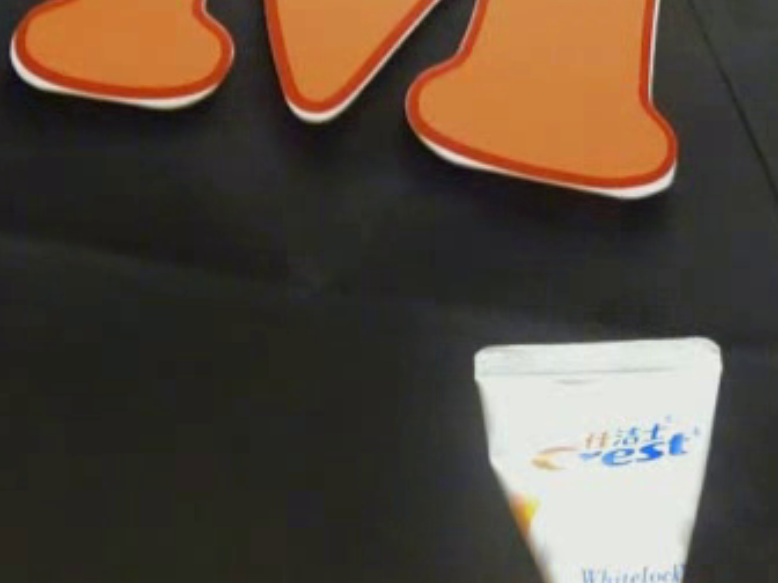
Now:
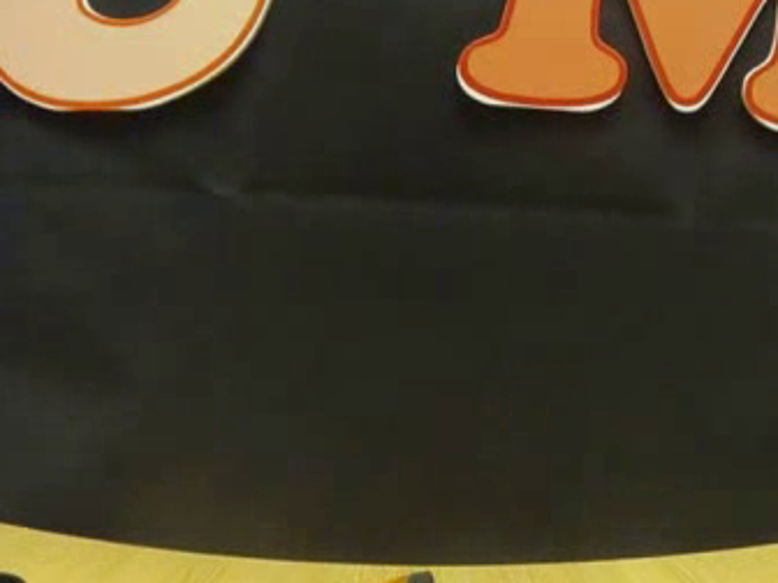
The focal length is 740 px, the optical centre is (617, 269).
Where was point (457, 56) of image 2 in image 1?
[19, 23]
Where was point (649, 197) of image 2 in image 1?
[256, 248]
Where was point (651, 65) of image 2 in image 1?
[272, 51]
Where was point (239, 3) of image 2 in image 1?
out of view
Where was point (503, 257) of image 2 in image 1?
[23, 316]
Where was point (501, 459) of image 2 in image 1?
out of view
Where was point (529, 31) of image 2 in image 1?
out of view
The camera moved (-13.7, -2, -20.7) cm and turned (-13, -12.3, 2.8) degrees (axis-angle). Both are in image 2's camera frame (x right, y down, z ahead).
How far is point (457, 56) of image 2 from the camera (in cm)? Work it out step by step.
Same point in image 1: (19, 23)
Lens distortion: too large to triangulate
Estimated depth ≈ 49.4 cm
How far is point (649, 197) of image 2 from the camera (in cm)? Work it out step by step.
Same point in image 1: (256, 248)
Lens distortion: too large to triangulate
Estimated depth ≈ 55.2 cm
